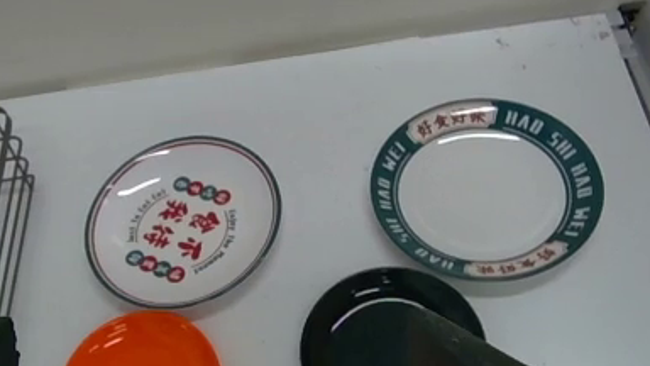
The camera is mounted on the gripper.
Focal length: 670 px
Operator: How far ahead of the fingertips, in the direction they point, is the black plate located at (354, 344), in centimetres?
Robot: About 21.6 cm.
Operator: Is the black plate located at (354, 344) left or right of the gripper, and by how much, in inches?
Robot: Right 4.4 in.
